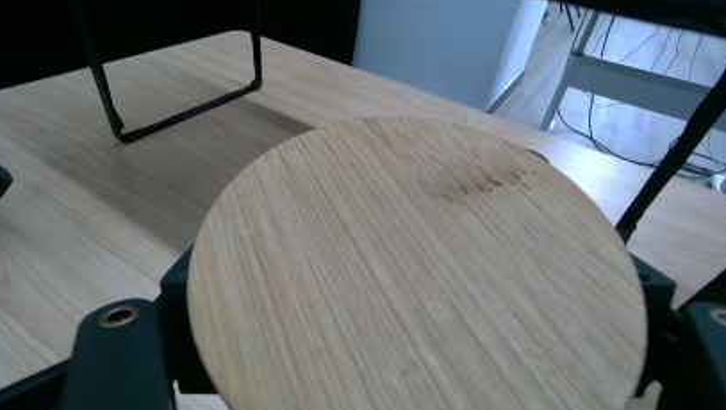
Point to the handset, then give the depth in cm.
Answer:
I don't see any handset in this image.
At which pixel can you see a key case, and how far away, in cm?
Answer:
The camera can't see the key case from here.
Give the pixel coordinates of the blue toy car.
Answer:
There isn't a blue toy car in this view.
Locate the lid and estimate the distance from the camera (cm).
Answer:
(420, 262), 7.0 centimeters
